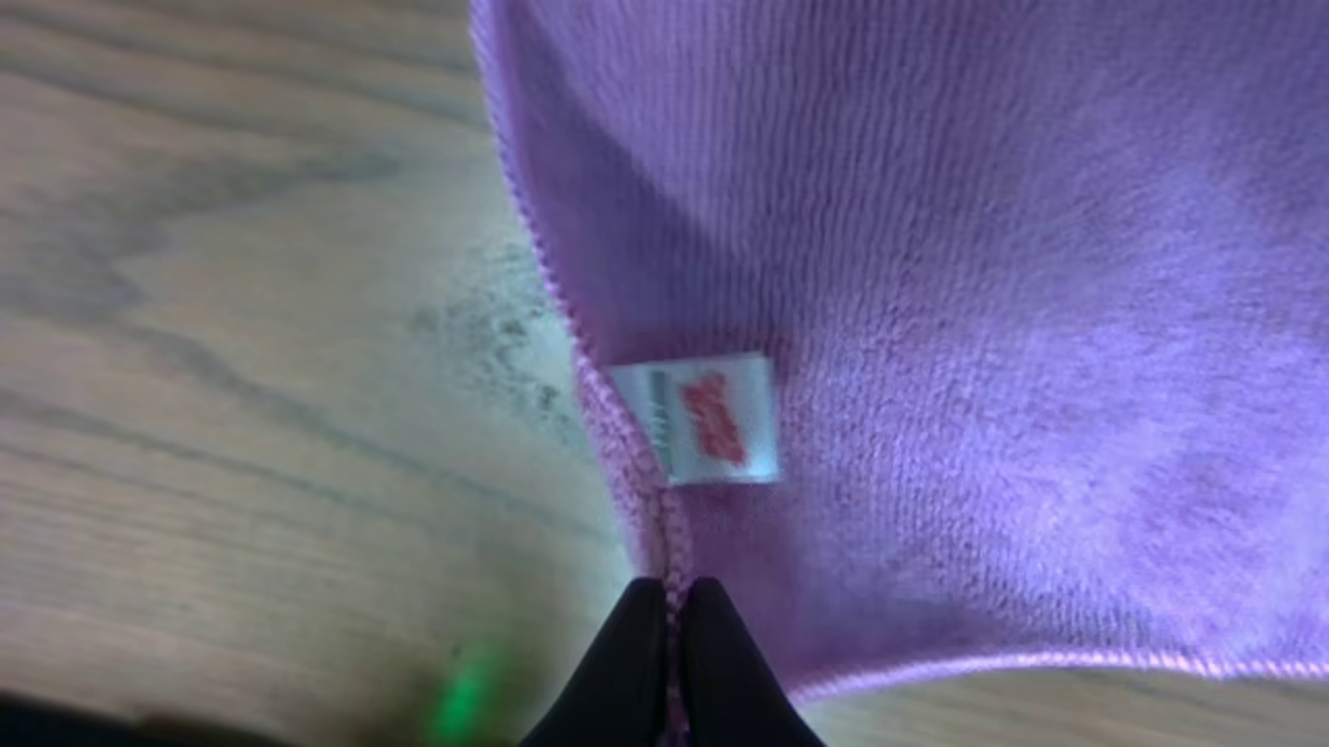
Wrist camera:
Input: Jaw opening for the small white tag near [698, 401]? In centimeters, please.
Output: about 2.4 centimeters
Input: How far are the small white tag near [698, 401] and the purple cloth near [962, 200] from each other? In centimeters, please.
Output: about 5.3 centimeters
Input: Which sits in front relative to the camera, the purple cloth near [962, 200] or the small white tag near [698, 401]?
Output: the purple cloth
